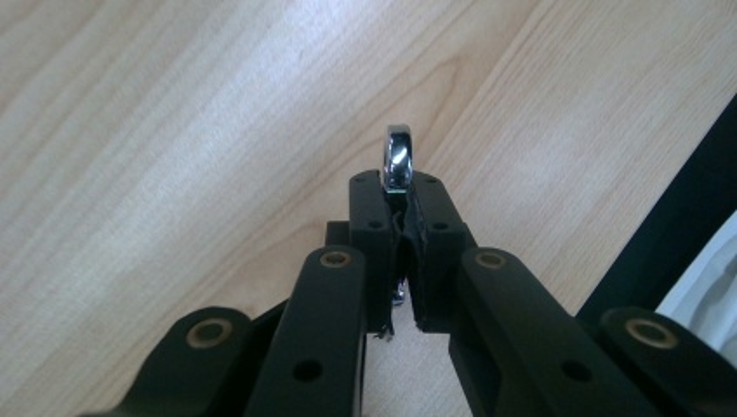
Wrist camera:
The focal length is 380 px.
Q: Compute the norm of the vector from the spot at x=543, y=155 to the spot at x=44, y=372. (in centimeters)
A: They're about 18.9 centimeters apart.
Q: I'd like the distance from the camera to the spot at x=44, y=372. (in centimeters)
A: I'd estimate 12.1 centimeters.
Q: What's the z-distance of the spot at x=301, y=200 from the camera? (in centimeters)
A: Maybe 13.3 centimeters.
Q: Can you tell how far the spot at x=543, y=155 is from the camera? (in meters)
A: That's 0.146 meters.
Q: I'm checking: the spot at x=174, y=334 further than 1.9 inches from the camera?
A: yes
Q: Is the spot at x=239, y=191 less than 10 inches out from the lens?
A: yes
